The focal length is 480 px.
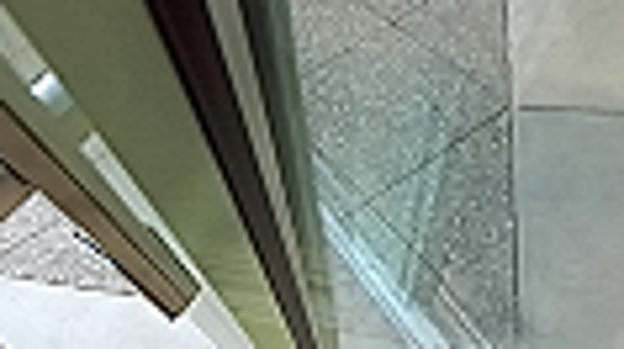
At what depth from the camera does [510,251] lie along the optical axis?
1.11 metres

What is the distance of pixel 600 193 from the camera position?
1.15 metres

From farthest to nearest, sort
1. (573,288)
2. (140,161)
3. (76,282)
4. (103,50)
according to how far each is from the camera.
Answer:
(76,282) > (573,288) > (140,161) > (103,50)

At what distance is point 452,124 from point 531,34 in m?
0.42

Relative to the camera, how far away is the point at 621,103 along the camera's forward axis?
1256 millimetres

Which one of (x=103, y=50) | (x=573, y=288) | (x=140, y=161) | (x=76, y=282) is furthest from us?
(x=76, y=282)

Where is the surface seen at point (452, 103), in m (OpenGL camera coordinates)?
(0.361, 0.184, -1.260)

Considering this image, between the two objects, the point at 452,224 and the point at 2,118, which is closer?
the point at 2,118

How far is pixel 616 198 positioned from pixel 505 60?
1.548 ft

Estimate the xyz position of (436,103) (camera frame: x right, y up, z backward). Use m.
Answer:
(0.316, 0.182, -1.242)

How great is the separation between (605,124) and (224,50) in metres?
1.33

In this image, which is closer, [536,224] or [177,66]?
[177,66]

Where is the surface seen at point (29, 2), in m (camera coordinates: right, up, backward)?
(-0.065, 0.039, -0.110)

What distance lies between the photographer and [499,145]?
1245 mm

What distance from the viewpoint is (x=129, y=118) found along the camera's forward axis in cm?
14.5

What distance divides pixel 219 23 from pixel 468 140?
3.870 feet

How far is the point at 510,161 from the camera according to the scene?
1226 mm

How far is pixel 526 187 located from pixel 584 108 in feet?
0.94

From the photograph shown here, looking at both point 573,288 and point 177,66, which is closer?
point 177,66

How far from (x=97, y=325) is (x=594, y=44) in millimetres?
1531

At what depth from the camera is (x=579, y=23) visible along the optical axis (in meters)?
1.41

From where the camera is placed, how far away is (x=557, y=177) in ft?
3.90

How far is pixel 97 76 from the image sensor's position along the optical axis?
0.13 meters
